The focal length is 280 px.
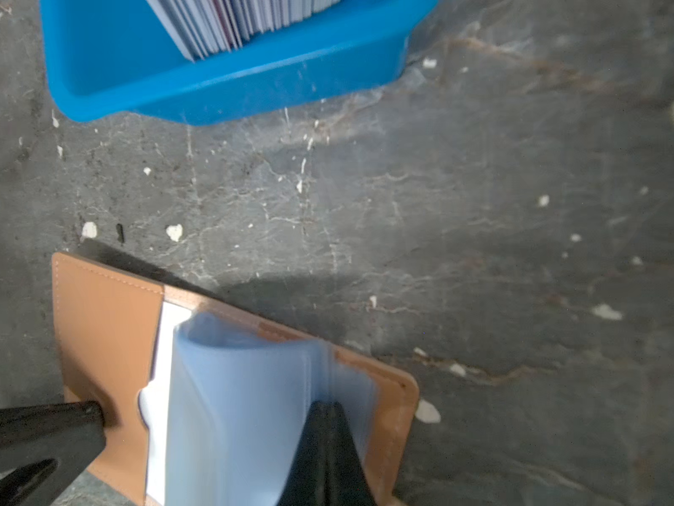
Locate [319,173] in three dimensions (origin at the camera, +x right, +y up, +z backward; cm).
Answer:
(-0.6, 2.5, -9.6)

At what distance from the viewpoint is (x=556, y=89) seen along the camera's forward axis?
7.7 centimetres

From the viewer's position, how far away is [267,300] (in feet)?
0.346

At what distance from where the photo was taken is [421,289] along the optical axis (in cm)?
9.0

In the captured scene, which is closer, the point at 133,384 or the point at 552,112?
the point at 552,112

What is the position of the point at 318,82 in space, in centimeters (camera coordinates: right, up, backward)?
(-0.5, 4.4, -7.8)

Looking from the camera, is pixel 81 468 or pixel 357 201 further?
pixel 81 468

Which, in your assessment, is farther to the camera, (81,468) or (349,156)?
(81,468)

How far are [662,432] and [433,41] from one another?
0.116 metres

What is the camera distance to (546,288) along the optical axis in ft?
0.265

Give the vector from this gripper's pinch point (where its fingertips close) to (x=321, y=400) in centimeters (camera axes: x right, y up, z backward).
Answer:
(-0.4, 0.4, -0.1)

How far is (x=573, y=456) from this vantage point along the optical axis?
8.2 cm

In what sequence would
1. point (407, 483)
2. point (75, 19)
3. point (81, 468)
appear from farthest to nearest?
1. point (81, 468)
2. point (407, 483)
3. point (75, 19)

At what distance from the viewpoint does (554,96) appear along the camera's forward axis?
0.077 metres

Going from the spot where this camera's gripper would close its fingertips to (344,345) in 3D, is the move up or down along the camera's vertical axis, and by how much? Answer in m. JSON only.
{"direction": "up", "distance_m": 0.021}

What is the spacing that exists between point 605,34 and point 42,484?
0.753 ft

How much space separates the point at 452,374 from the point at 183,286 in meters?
0.106

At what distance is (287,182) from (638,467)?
127 millimetres

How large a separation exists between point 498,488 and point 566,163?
91 millimetres

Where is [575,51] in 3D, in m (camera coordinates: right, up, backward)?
(0.061, 0.048, -0.075)

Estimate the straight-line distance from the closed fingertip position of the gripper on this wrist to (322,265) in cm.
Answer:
4.7

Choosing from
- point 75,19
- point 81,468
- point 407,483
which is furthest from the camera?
point 81,468

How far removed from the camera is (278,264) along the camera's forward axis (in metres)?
0.103

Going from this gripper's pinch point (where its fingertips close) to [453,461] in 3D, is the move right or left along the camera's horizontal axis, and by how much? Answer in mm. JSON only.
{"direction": "right", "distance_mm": 39}

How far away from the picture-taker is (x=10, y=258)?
0.148m

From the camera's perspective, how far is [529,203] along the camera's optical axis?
80mm
